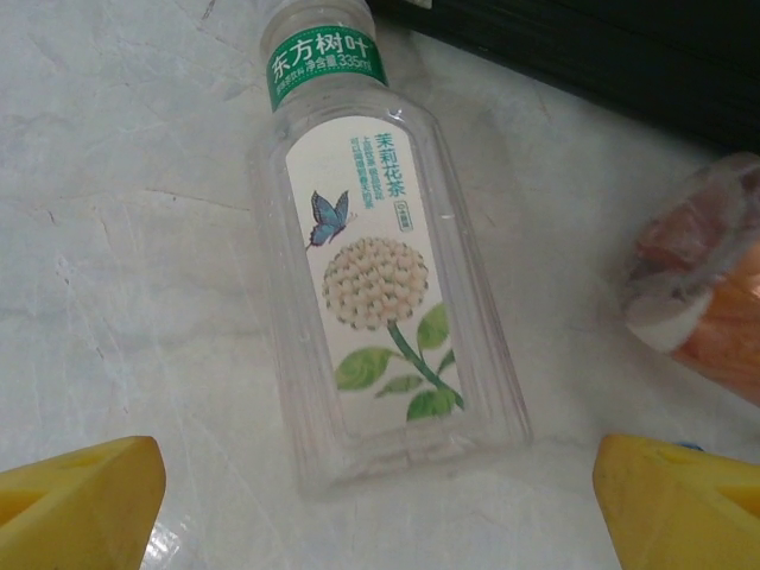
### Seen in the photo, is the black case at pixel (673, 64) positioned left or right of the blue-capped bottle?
right

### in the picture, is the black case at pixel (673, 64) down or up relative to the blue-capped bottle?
up

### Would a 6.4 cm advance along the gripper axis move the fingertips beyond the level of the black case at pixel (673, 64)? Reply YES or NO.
NO

